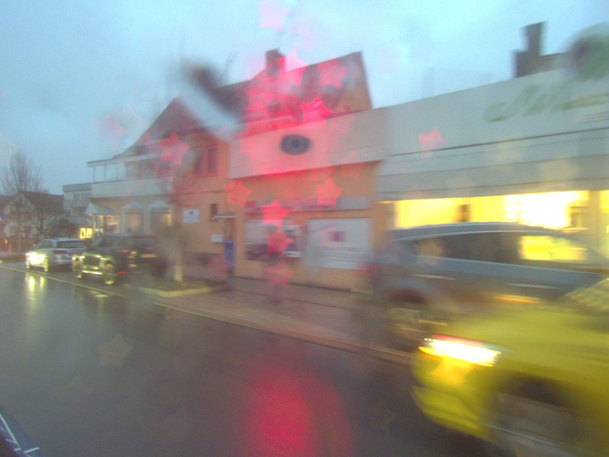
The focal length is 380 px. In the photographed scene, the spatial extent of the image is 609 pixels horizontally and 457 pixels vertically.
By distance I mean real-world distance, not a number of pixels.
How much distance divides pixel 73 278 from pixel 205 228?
689cm

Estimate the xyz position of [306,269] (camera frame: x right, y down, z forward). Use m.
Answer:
(0.05, 1.28, 12.21)

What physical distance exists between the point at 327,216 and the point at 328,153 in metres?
1.86

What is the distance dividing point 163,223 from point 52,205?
25819 mm

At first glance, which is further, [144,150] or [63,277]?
[144,150]

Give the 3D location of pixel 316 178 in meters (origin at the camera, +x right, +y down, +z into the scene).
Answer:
(0.37, -1.54, 12.08)

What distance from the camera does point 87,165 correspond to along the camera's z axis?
2565cm

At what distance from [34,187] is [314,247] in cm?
2189

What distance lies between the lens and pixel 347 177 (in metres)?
11.3

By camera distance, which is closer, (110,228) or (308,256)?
(308,256)

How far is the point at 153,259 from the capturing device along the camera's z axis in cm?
1242

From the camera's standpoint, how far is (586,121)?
7.57 m

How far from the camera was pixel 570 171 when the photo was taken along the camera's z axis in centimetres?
692

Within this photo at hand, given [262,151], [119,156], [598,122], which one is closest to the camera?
[598,122]

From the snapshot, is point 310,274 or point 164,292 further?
point 310,274

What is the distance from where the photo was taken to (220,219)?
18644mm

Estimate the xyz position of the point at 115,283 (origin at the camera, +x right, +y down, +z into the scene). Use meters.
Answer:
(-6.12, 1.74, 12.33)

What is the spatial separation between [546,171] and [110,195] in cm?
2463

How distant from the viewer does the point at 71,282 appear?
13772mm

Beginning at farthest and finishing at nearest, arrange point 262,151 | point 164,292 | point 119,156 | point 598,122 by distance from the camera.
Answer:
point 119,156, point 262,151, point 164,292, point 598,122

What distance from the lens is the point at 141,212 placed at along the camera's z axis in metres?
23.0

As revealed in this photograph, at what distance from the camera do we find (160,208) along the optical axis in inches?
858

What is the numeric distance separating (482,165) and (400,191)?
182 cm
